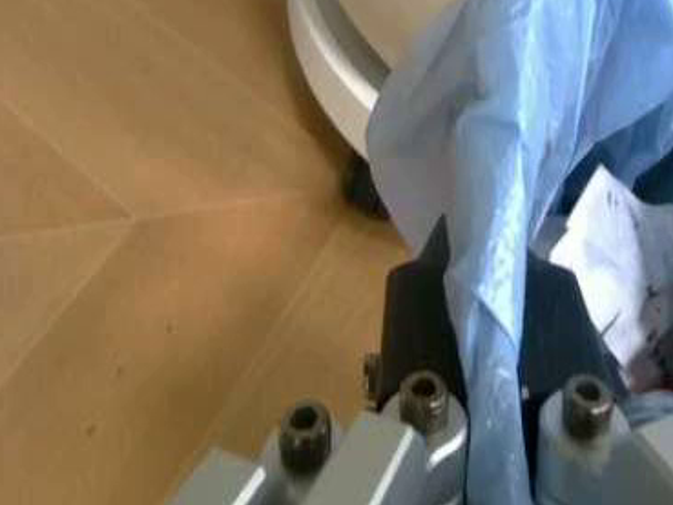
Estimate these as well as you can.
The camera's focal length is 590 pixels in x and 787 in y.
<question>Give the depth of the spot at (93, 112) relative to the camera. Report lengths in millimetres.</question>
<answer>555 millimetres</answer>
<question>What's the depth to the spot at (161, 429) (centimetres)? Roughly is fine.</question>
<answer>45 centimetres</answer>
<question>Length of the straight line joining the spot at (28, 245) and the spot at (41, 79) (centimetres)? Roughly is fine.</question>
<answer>13 centimetres</answer>
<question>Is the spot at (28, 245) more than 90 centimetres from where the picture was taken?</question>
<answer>No</answer>
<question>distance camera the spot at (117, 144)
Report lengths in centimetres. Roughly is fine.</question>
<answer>54 centimetres</answer>
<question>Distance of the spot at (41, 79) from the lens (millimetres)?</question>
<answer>566 millimetres</answer>
